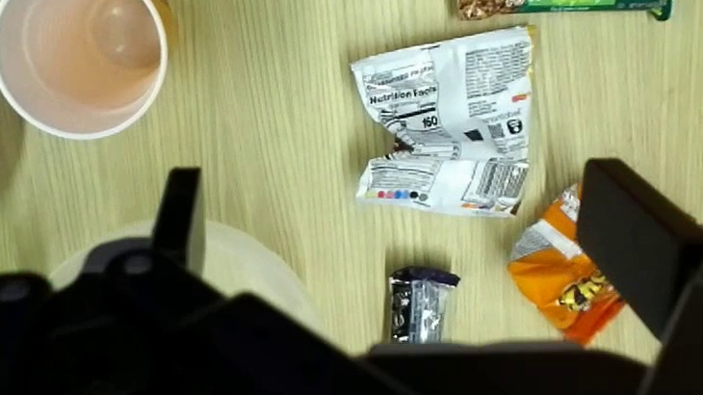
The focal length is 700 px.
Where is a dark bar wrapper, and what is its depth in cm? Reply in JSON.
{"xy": [423, 303], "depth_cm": 48.1}
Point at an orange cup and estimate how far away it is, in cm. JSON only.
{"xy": [76, 54], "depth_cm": 44.4}
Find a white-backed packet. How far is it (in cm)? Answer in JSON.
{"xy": [447, 125], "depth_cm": 44.8}
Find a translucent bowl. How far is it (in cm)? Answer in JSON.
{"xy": [255, 266], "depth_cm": 46.5}
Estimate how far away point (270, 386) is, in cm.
8.0
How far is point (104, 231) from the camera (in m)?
0.505
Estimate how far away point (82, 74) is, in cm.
43.6
